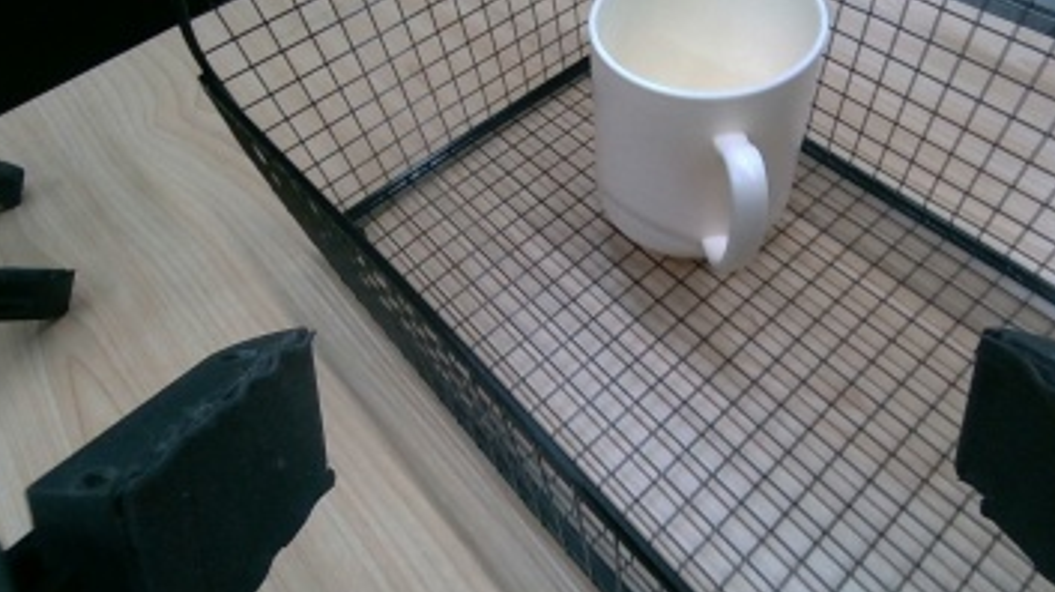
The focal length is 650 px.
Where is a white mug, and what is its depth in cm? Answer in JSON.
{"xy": [706, 16], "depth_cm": 25.9}
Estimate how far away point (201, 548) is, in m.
0.063
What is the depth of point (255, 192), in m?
0.338
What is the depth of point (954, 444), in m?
0.230
